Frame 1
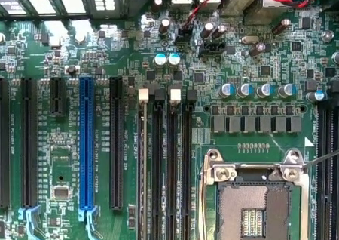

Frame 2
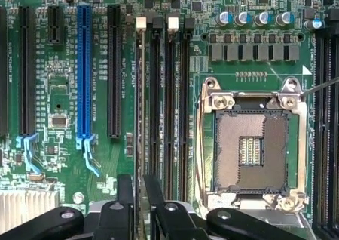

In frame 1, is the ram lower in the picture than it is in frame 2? Yes.
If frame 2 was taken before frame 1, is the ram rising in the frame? No.
